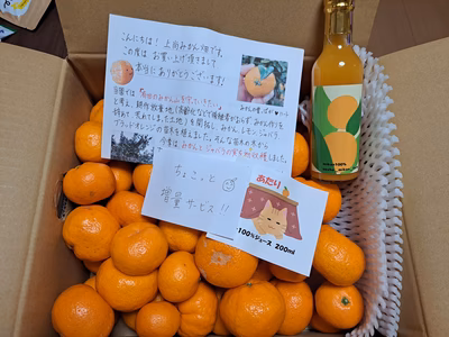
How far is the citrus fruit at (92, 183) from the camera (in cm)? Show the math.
Edges: (62, 183), (115, 183)
Physical size ≈ 6.1 cm
Apparent size = 115 - 62 = 53 px
Focal length ≈ 310 px
Depth = focal length × physical size / apparent size = 310 × 6.1 / 53 = 35.7 cm
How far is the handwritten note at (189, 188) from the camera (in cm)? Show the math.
Edges: (149, 179), (242, 203)
Physical size ≈ 10.4 cm
Apparent size = √((242 - 149)² + (203 - 179)²) = 96 px
Depth = focal length × physical size / apparent size = 310 × 10.4 / 96 = 33.6 cm
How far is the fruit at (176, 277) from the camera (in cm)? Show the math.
Edges: (179, 251), (178, 303)
Physical size ≈ 5.7 cm
Apparent size = √((179 - 178)² + (303 - 251)²) = 52 px
Depth = focal length × physical size / apparent size = 310 × 5.7 / 52 = 34.0 cm
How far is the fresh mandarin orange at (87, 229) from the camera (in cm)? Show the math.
Edges: (62, 228), (119, 228)
Physical size ≈ 6.6 cm
Apparent size = 119 - 62 = 57 px
Depth = focal length × physical size / apparent size = 310 × 6.6 / 57 = 35.9 cm
